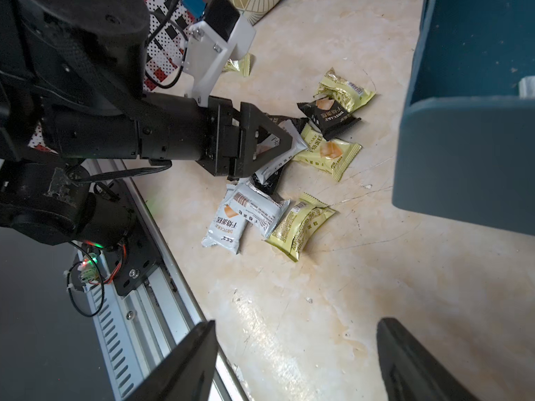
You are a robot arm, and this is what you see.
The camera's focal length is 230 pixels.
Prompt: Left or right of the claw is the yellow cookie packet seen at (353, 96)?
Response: Right

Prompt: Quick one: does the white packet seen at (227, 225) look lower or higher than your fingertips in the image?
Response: Higher

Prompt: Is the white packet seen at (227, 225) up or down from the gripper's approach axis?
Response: Down

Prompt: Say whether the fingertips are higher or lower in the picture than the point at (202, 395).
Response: Higher

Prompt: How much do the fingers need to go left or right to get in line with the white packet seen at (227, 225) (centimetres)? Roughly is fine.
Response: 9cm to the left

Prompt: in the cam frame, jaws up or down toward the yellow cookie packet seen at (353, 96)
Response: Up

